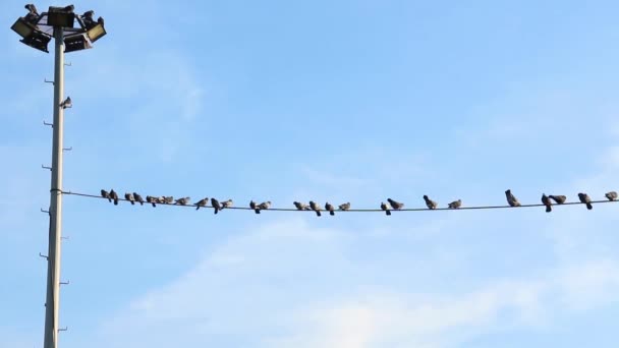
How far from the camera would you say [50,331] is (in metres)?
16.7

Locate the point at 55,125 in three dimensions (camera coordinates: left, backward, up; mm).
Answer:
(4580, -18203, 872)

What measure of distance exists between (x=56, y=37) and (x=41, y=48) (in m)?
0.86

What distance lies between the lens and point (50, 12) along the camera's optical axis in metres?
19.0

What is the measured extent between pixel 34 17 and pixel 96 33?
47.6 inches

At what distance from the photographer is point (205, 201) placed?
27.2 meters

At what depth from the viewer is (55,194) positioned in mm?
17703

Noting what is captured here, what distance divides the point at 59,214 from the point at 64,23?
3870 millimetres

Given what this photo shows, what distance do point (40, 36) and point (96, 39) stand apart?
3.51 ft

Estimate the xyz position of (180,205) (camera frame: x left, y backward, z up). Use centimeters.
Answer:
(296, -2320, -71)

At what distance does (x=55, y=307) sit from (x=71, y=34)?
5.62m

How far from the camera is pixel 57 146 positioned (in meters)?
18.0

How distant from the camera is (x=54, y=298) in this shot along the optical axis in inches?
672

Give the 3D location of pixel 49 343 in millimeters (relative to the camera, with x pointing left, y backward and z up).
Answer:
(4280, -16609, -2789)

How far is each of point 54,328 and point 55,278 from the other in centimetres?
86

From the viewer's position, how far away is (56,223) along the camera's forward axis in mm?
17469

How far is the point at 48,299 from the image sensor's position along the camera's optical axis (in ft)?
56.0

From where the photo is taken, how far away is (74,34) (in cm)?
1964
